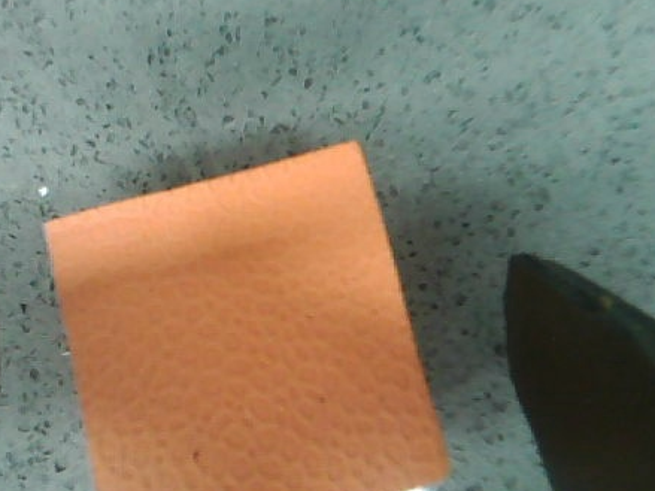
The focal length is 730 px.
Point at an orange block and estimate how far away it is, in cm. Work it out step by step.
Location: (249, 375)
Edge pixels: (81, 396), (404, 311)
Apparent span = √((404 - 81)² + (396 - 311)²) = 334 px
Real span ≈ 5.6 cm
Distance from the camera = focal length · real span / apparent span = 730 · 5.6 / 334 = 12.2 cm
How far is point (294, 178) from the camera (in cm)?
13.0
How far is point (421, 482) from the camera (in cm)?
11.9
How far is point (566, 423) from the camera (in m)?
0.09
